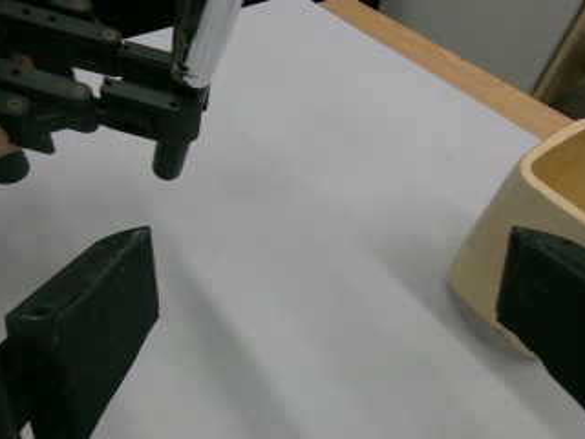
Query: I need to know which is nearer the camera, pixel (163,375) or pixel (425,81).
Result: Pixel (163,375).
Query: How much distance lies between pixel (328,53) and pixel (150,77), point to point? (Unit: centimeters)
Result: 33.6 cm.
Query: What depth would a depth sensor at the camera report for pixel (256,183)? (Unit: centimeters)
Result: 32.8 cm.
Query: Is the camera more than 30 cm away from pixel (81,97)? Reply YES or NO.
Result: NO.
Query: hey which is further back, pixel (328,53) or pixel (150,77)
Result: Pixel (328,53).
